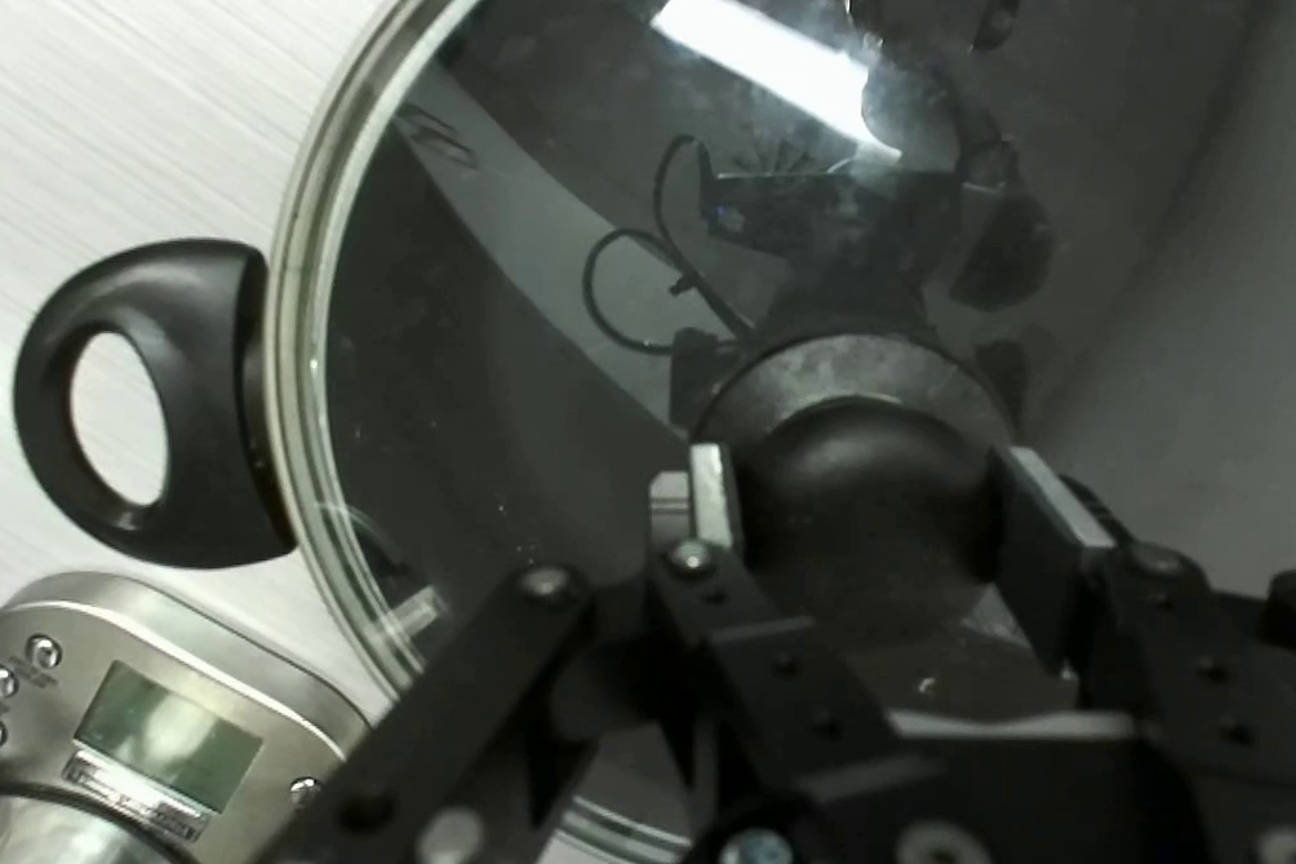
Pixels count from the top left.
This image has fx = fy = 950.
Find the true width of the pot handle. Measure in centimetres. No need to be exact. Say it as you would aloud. Six centimetres.
